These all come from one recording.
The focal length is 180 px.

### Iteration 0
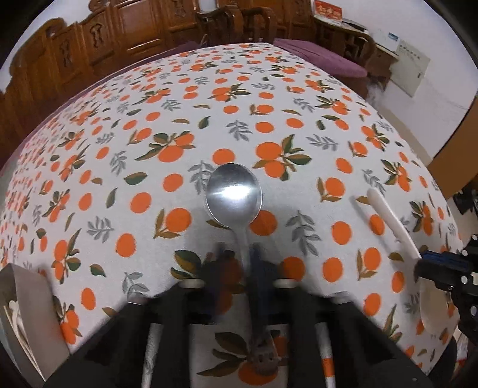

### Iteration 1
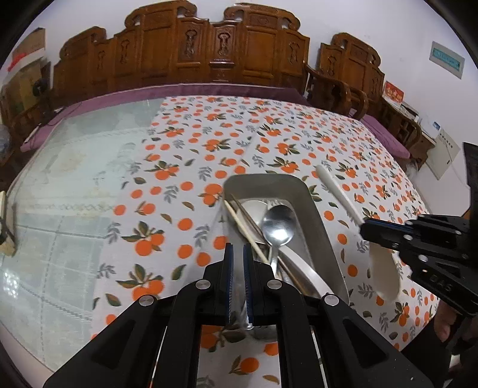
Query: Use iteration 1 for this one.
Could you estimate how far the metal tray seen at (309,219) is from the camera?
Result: About 25.1 cm
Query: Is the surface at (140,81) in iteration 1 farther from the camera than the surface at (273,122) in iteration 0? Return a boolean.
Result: True
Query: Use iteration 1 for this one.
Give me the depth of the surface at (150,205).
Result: About 26.9 cm
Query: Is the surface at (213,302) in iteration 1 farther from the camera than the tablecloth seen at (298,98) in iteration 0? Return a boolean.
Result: False
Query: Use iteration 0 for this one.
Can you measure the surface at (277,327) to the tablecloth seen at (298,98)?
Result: About 27.5 cm
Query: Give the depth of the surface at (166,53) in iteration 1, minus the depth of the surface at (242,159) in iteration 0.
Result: 67.7 cm
